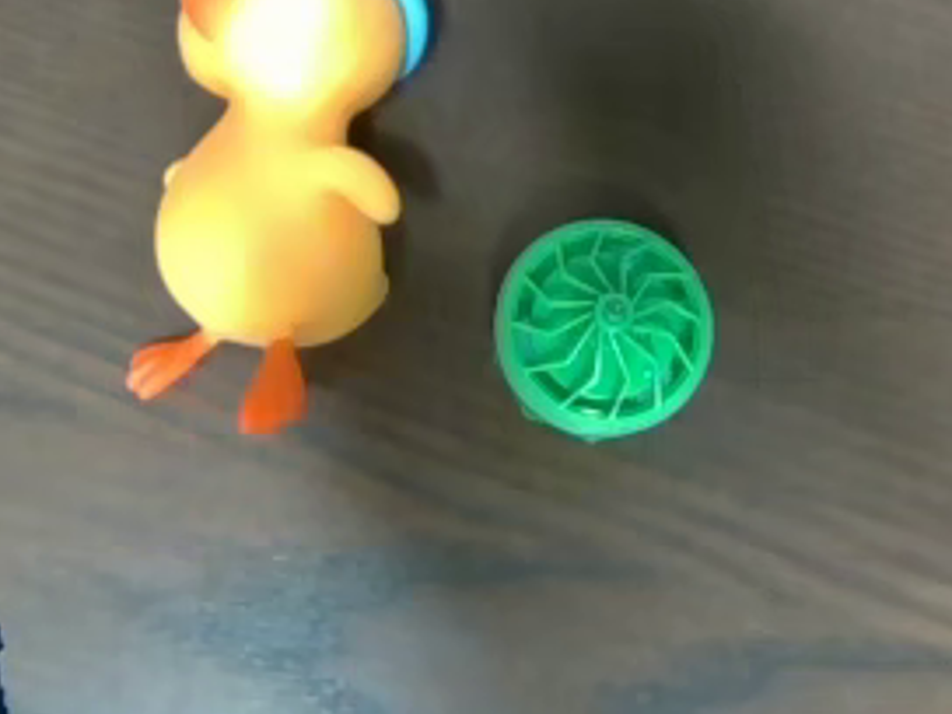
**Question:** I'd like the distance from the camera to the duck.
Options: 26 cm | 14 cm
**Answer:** 26 cm

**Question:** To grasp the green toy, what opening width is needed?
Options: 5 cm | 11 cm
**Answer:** 5 cm

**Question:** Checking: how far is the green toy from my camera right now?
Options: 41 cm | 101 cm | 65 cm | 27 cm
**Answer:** 27 cm

